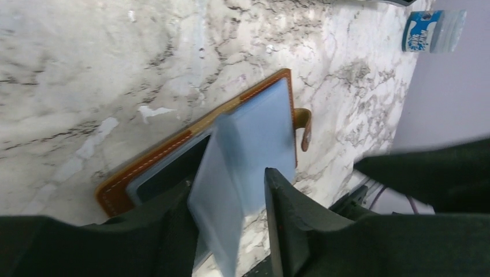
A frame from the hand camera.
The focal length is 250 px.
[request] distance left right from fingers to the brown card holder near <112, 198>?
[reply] For the fingers to line up with the brown card holder near <112, 198>, the hand should shift 58 millimeters left.
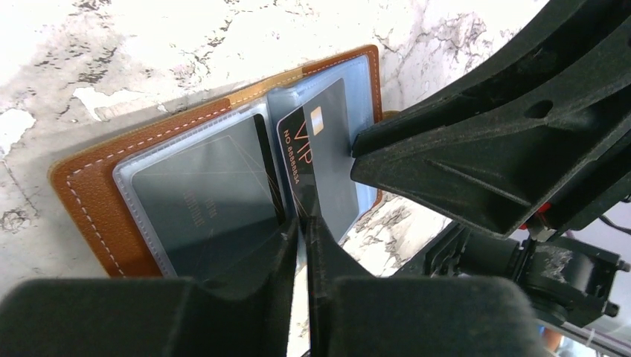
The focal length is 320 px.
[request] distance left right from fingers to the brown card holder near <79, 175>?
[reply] For the fingers to line up with the brown card holder near <79, 175>, the hand should shift 55 millimeters left.
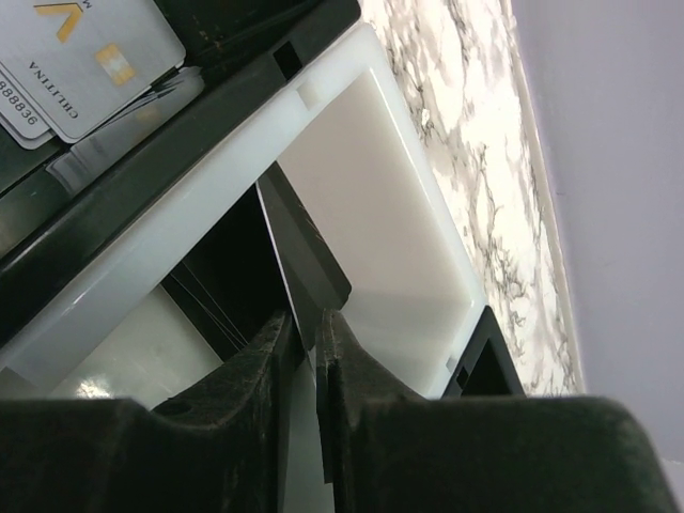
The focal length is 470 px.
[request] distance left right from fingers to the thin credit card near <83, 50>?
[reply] For the fingers to line up with the thin credit card near <83, 50>, the hand should shift 68 millimeters left.
